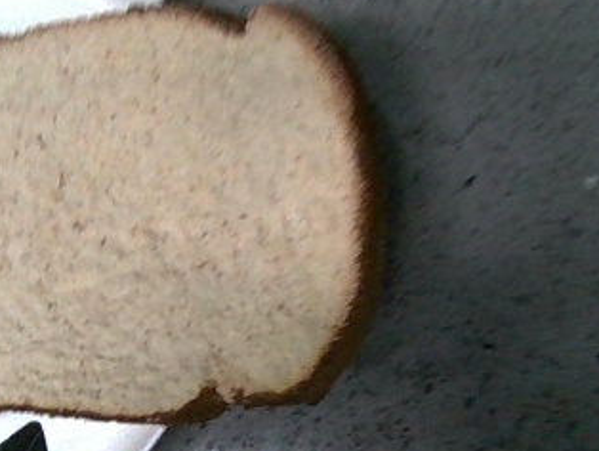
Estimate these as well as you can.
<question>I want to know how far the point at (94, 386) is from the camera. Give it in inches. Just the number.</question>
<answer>7.2</answer>
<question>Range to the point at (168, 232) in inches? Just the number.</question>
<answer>7.2</answer>
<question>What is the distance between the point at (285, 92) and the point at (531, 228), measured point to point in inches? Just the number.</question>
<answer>2.7</answer>
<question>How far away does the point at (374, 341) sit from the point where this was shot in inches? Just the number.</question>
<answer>7.7</answer>
